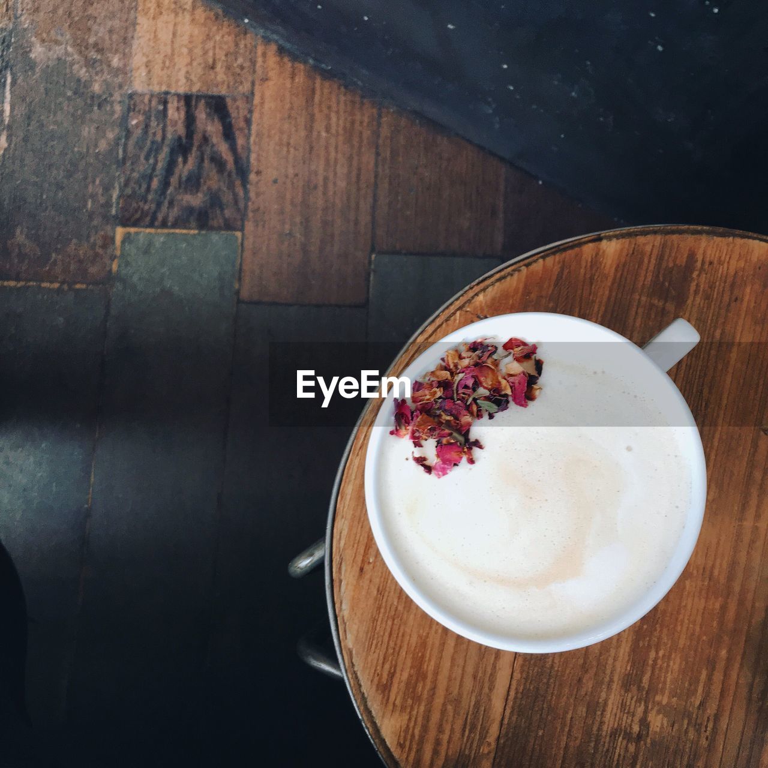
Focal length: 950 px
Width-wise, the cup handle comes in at 1 centimetre.
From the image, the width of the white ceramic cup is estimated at 11 centimetres.
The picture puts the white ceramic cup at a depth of 30 centimetres.
